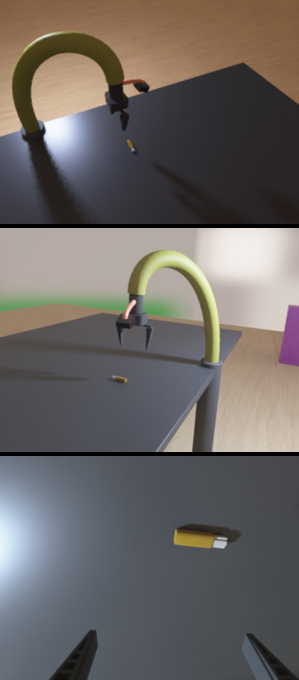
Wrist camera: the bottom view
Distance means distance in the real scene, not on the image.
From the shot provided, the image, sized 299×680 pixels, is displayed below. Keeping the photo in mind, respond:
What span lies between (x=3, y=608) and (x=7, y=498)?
141mm

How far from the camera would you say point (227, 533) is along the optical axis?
0.229 metres

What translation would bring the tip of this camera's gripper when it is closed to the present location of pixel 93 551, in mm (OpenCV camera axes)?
(-74, -62, 105)

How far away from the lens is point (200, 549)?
237 millimetres

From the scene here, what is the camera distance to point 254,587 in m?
0.261

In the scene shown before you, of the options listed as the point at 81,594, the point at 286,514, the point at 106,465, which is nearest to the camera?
the point at 106,465

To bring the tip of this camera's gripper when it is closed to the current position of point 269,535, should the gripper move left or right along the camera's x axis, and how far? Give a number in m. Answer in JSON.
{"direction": "right", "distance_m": 0.116}

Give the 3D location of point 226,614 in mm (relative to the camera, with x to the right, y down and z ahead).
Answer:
(100, 60, 279)

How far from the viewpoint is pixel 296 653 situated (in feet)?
1.027

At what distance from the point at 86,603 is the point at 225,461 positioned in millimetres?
218

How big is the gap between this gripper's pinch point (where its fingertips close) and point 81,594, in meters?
0.162

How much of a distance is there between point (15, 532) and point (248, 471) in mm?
242

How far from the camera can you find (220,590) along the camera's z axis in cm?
26.2

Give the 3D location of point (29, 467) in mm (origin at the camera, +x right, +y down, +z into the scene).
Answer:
(-111, -92, 198)

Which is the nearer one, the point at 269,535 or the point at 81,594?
the point at 269,535

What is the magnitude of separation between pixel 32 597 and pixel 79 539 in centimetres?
10.1

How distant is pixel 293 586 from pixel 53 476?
292mm

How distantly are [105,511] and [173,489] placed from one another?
71 mm

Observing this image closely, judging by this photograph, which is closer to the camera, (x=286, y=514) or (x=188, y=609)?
(x=286, y=514)

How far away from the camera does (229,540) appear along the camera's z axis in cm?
23.3

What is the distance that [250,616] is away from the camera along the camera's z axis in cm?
28.0

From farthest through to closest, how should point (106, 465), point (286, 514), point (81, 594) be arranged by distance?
point (81, 594)
point (286, 514)
point (106, 465)

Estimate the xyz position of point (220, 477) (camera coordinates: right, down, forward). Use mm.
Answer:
(68, -86, 204)

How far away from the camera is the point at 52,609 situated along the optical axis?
0.271m

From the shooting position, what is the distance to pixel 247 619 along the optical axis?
0.929ft
